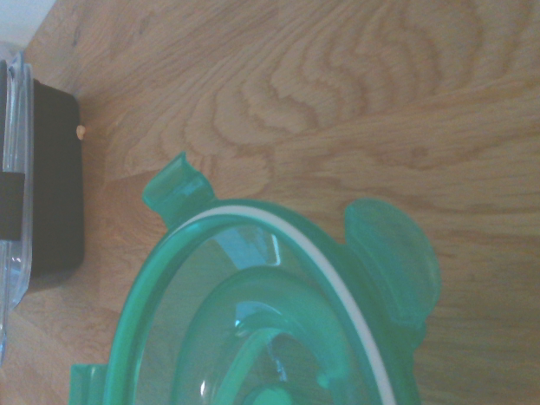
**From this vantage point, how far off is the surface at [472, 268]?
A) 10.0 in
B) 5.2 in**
B) 5.2 in

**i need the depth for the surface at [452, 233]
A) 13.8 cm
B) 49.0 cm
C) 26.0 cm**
A) 13.8 cm

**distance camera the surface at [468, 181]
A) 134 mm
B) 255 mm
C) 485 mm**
A) 134 mm

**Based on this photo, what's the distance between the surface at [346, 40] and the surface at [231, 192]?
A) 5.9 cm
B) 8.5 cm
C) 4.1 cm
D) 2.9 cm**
B) 8.5 cm

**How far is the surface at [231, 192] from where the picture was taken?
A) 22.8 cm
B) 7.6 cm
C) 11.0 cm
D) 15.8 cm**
A) 22.8 cm

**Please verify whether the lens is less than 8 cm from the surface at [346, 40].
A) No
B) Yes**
A) No

